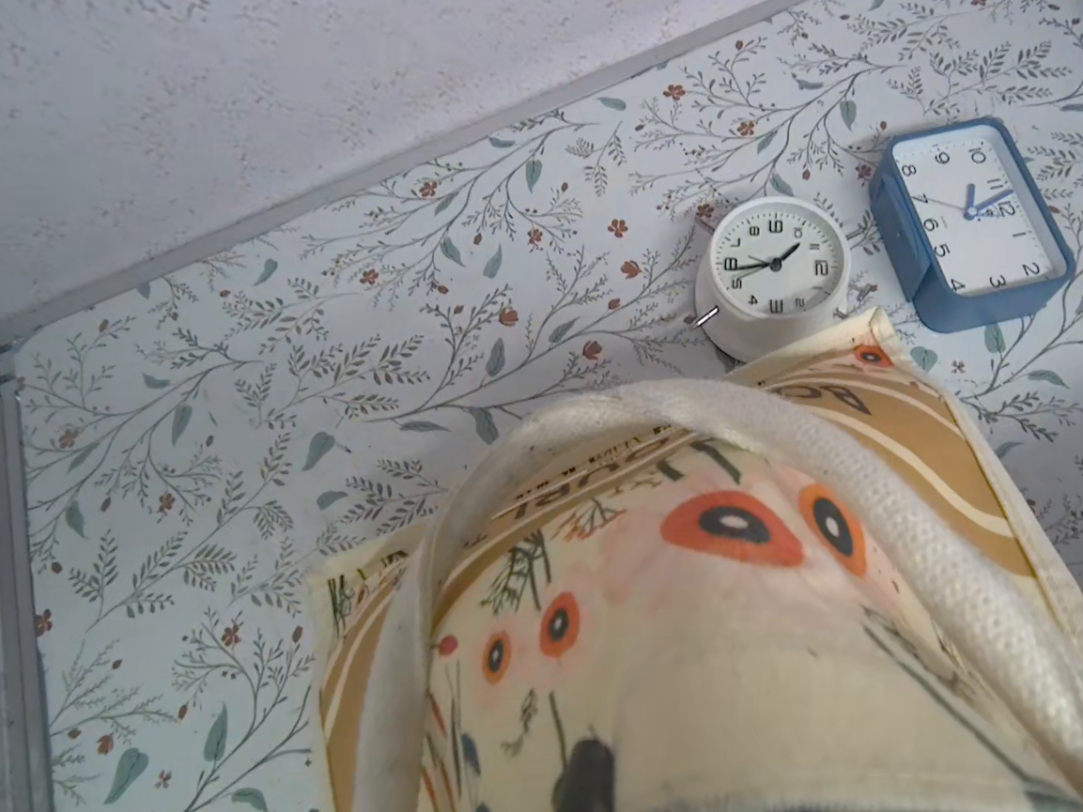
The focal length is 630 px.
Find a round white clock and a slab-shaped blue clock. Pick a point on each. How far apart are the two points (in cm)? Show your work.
Round white clock: at (775, 268), depth ≈ 44.3 cm
Slab-shaped blue clock: at (968, 228), depth ≈ 45.8 cm
Gap in the image plane ≈ 14.8 cm
Depth gap = 45.8 - 44.3 = 1.5 cm
Distance = √(gap in the image plane² + depth gap²) = √(14.8² + 1.5²) = 14.9 cm
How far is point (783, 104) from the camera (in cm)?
54.0
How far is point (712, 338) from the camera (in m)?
0.468
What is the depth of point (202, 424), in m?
0.481
